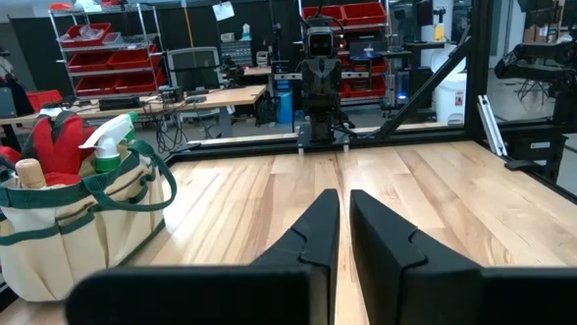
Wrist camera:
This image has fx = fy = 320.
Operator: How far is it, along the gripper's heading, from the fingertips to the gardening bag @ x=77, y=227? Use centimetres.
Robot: Still 18.0 cm.
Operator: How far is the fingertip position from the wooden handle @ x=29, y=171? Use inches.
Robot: My estimate: 14.2 in.
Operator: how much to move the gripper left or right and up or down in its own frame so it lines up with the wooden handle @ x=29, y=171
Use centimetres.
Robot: It's 29.8 cm to the left and 7.1 cm down.
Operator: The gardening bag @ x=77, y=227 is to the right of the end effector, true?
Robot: Nope.
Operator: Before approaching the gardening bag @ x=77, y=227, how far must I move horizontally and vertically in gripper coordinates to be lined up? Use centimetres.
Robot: To center the gardening bag @ x=77, y=227 on the tool axis, the gripper moves 25.7 cm to the left and 12.9 cm down.
